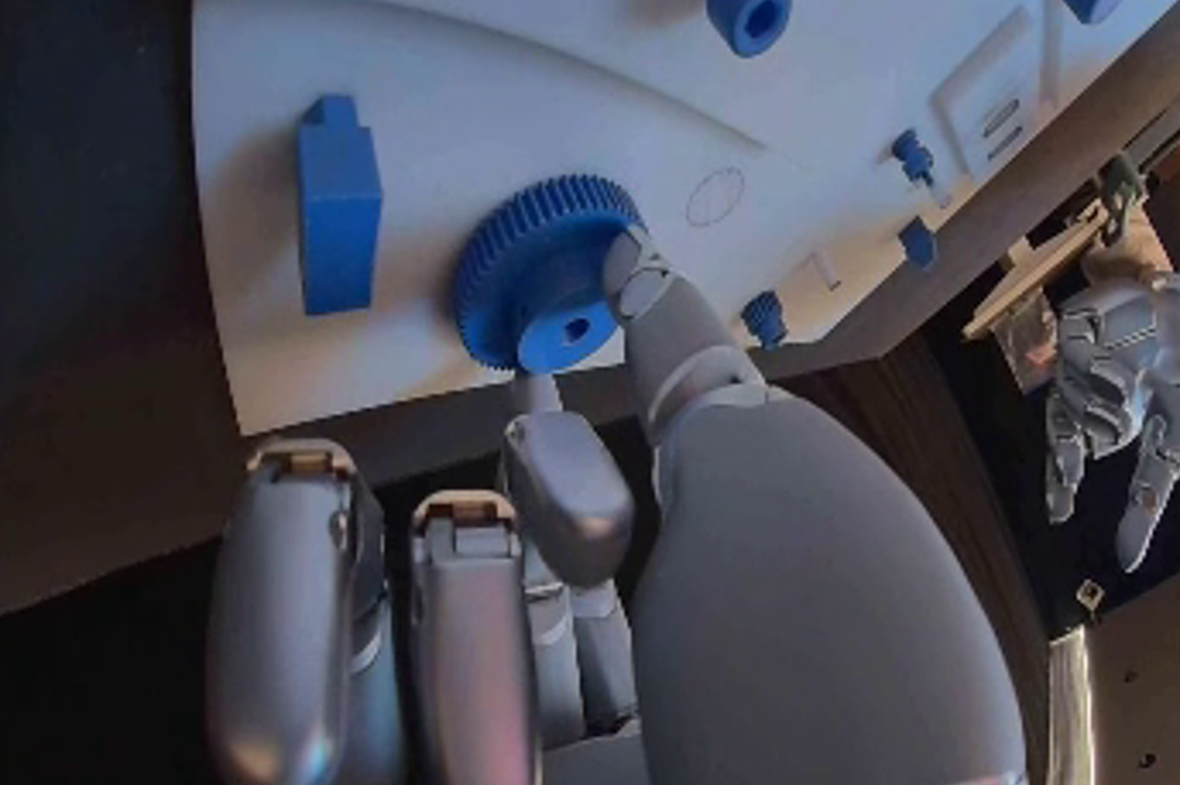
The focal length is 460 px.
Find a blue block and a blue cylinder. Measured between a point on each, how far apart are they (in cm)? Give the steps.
Blue block: pixel (341, 197), depth ~ 5.2 cm
Blue cylinder: pixel (752, 8), depth ~ 5.8 cm
Gap in the image plane ~ 6.5 cm
Depth gap = 5.8 - 5.2 = 0.6 cm
Distance = sqrt(gap in the image plane**2 + depth gap**2) = sqrt(6.5**2 + 0.6**2) = 6.5 cm
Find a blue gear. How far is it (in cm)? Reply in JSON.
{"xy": [529, 293], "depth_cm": 11.4}
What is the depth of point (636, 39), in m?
0.07
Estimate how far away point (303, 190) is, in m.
0.05
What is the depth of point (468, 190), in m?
0.09
